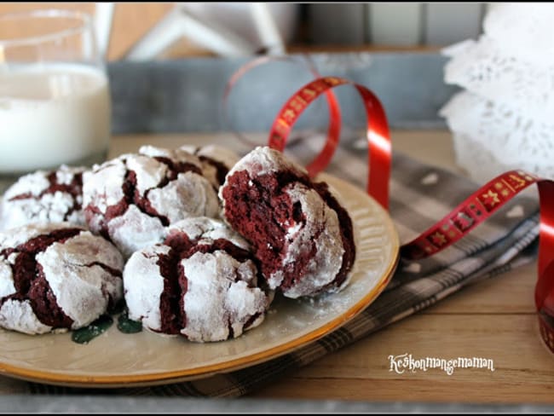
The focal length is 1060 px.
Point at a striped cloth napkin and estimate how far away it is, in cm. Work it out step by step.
Location: (406, 281)
Edges: (31, 392), (522, 196)
Span in the image = sqrt((522 - 31)**2 + (392 - 196)**2) = 529 px
Real span ~ 20.0 cm
Depth = focal length * real span / span in the image = 1060 * 20.0 / 529 = 40.1 cm
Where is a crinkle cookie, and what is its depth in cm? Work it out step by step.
Location: (289, 223)
Edges: (239, 160), (338, 288)
Span in the image = sqrt((338 - 239)**2 + (288 - 160)**2) = 162 px
Real span ~ 5.3 cm
Depth = focal length * real span / span in the image = 1060 * 5.3 / 162 = 34.7 cm
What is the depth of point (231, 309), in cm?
33.6
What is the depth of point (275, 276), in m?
0.342
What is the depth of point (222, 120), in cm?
55.4
